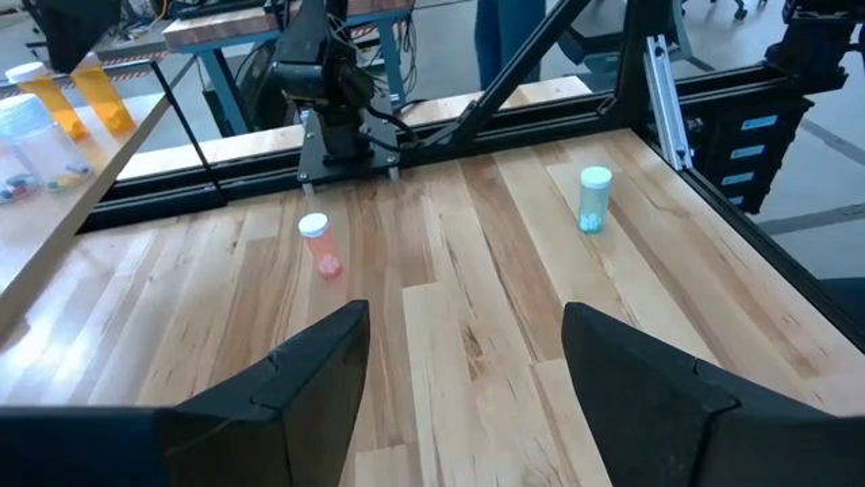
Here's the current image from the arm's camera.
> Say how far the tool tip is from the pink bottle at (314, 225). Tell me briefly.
approx 30.4 centimetres
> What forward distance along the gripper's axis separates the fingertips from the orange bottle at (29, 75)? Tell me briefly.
Close to 26.5 centimetres.
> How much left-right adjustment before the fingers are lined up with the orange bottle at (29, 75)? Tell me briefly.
Roughly 32.7 centimetres left.
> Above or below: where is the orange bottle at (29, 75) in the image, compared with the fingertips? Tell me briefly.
The orange bottle at (29, 75) appears above the fingertips in the image.
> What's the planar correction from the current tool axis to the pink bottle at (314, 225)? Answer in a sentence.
You'd move 11.8 centimetres left and 5.8 centimetres down.
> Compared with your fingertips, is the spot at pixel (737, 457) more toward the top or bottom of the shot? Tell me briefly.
The spot at pixel (737, 457) is closer to the bottom edge than the fingertips.
